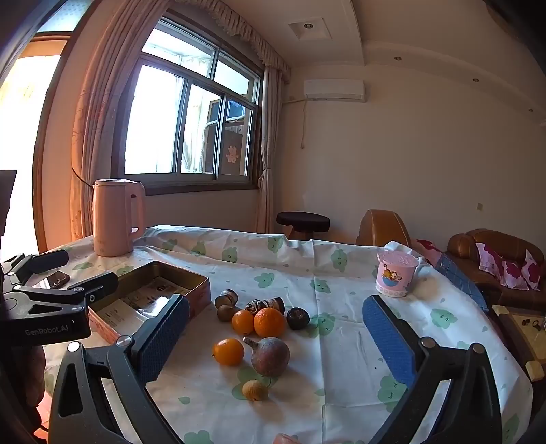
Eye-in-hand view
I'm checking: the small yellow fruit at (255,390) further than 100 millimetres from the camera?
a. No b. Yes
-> b. Yes
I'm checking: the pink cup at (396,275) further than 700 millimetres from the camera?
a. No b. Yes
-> a. No
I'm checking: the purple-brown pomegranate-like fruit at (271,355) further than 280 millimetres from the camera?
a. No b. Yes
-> a. No
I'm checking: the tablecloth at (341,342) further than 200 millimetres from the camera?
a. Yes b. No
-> a. Yes
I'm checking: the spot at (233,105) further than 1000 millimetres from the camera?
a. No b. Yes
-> b. Yes
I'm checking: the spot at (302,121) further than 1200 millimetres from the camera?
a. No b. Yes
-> b. Yes
